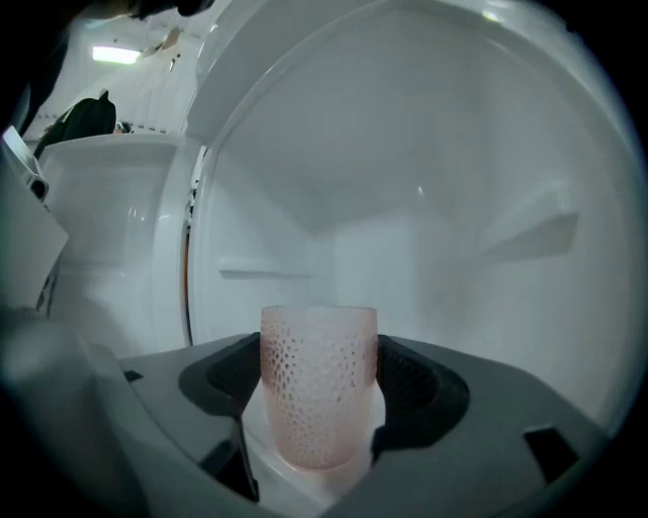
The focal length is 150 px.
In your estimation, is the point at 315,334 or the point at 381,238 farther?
the point at 381,238

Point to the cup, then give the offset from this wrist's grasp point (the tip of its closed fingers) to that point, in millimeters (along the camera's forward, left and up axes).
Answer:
[318, 373], offset (-44, -4, -2)

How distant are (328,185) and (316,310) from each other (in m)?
0.191

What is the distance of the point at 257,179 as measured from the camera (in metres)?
0.179

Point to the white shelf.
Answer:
[304,487]

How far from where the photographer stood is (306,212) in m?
0.226

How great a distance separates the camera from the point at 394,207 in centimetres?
16.1

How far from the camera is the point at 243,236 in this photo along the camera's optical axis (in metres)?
0.161

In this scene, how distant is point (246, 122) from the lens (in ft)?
0.391

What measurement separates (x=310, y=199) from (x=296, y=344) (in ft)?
0.687

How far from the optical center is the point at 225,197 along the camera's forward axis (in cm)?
14.9

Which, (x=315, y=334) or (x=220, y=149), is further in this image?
(x=220, y=149)

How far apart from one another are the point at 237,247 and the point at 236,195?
6.2cm

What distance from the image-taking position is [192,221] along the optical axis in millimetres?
122

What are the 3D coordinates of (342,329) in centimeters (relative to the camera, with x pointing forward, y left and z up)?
(6.8, -0.8, -3.4)

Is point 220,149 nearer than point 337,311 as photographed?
No

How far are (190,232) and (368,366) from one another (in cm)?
18.2

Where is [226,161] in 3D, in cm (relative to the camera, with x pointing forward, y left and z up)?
(14.4, 11.6, 11.3)

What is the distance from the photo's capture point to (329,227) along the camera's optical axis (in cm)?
21.0
